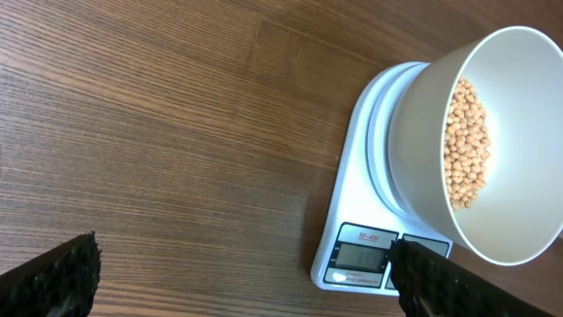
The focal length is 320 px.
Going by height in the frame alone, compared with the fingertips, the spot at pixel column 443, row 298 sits lower.
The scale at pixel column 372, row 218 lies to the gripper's right.
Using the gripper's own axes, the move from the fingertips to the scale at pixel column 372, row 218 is 0.103 meters to the right, 0.105 meters down and 0.144 meters forward.
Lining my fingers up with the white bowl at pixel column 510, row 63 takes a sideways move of 0.209 meters to the right.
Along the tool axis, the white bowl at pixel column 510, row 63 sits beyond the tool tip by 0.186 meters.
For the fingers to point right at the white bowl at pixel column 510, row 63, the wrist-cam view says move up.
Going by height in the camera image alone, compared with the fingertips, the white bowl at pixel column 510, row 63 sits higher.
